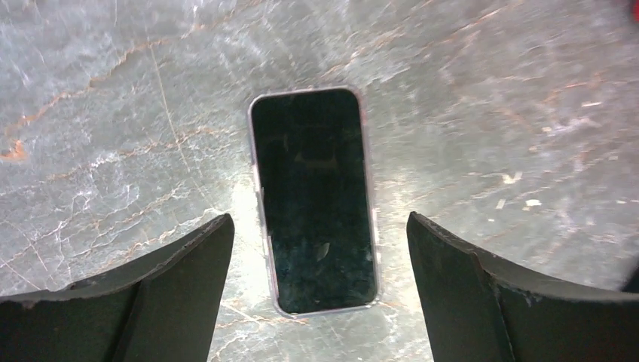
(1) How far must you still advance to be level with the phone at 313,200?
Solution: approximately 4.7cm
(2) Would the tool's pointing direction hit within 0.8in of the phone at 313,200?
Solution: no
